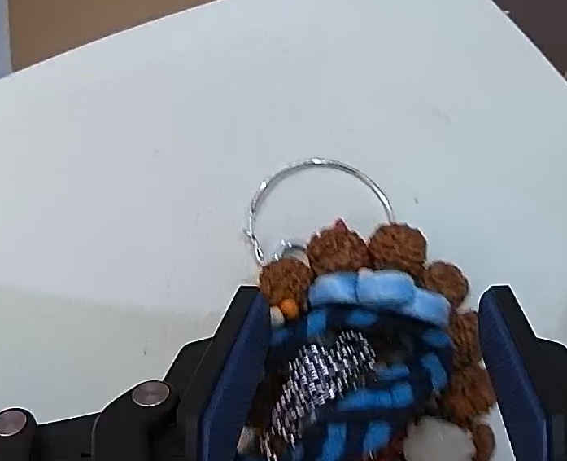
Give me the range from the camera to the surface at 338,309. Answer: around 12.7 centimetres
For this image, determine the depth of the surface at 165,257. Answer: around 16.5 centimetres
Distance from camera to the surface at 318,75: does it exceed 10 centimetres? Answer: yep
